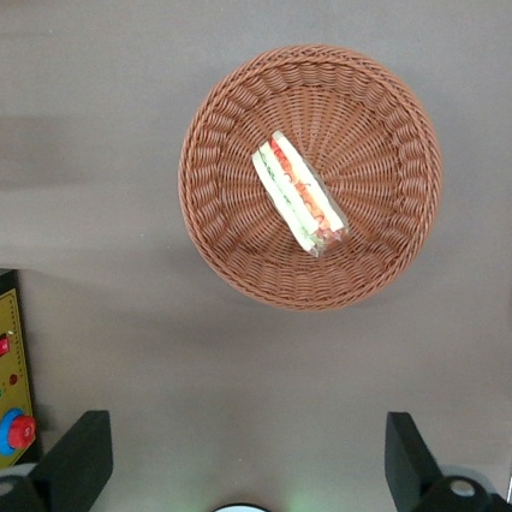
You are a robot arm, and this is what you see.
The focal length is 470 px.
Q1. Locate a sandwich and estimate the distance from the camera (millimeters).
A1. <298, 192>, 483 millimetres

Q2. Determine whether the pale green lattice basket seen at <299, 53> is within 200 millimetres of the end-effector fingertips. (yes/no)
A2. There isn't a pale green lattice basket in this view.

